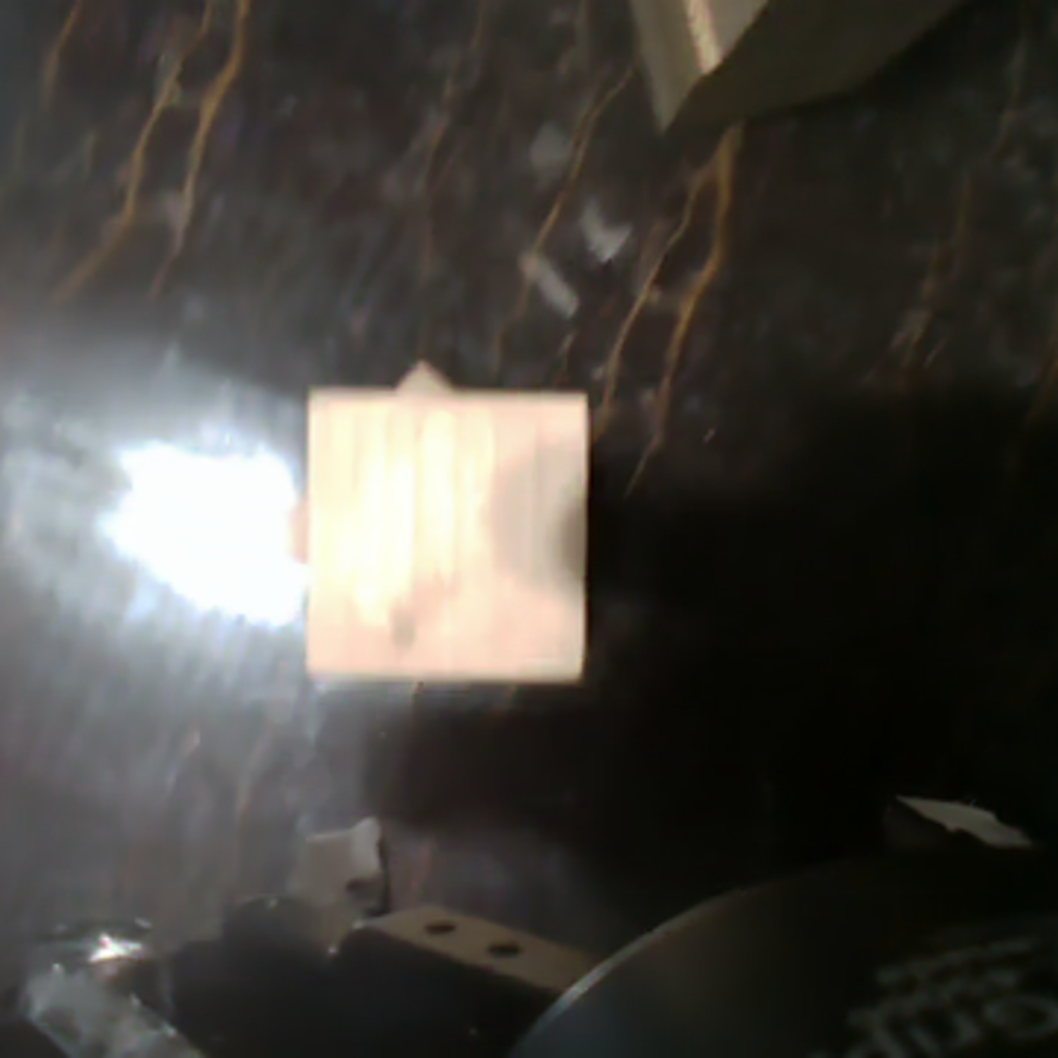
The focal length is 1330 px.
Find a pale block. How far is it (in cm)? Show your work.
Position in the image: (445, 533)
Endpoints: (443, 680), (448, 389)
Size in the image = √((448 - 443)² + (680 - 389)²) = 291 px
Actual size ≈ 5.0 cm
Depth = focal length × actual size / size in the image = 1330 × 5.0 / 291 = 22.9 cm
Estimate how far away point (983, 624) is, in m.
0.381
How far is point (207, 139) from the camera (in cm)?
38.0
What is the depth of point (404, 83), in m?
0.381
